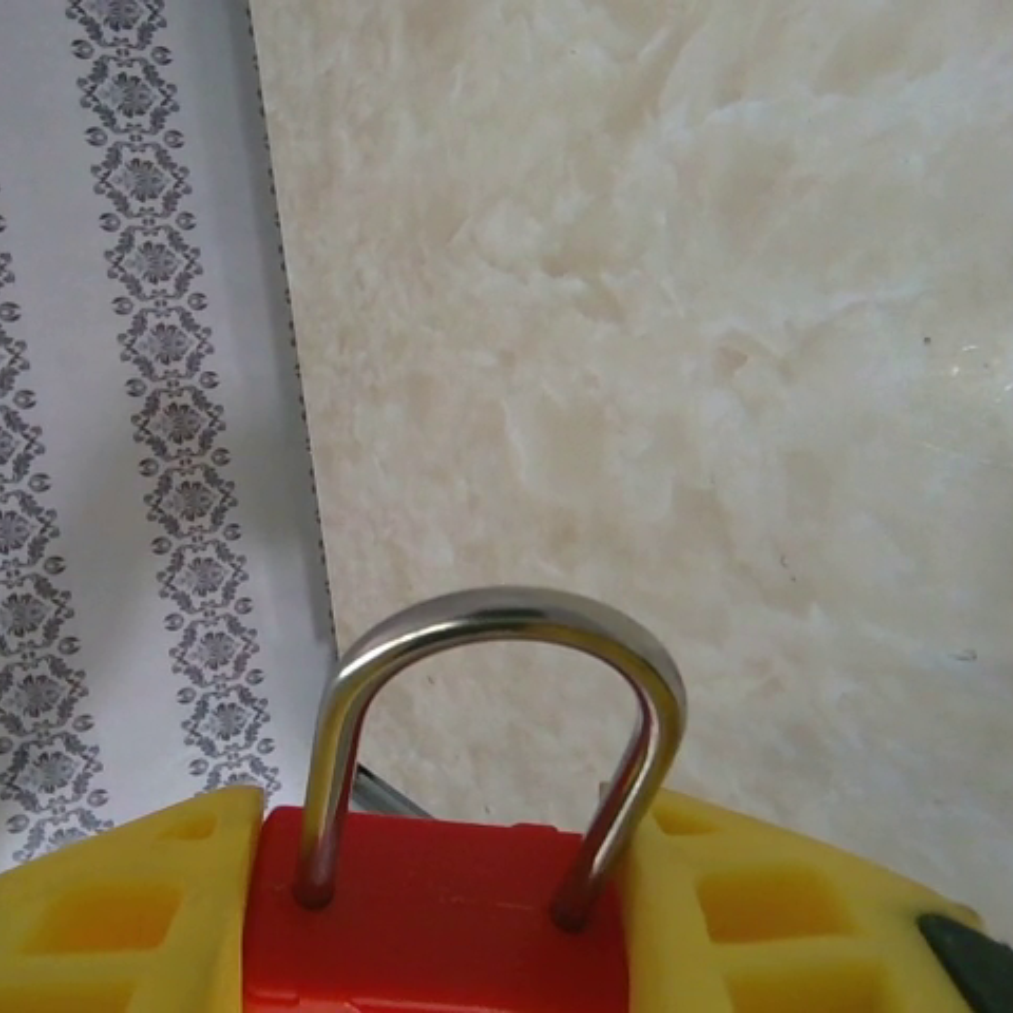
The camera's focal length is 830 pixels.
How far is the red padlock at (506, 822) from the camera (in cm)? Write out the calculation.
Actual span: about 3.0 cm
Opposite edges: (309, 783), (626, 847)
Span in the image = sqrt((626 - 309)^2 + (847 - 783)^2) = 323 px
Depth = focal length * actual span / span in the image = 830 * 3.0 / 323 = 7.7 cm
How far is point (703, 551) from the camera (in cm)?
29.3
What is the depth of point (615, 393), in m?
0.32
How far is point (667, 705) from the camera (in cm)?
7.2
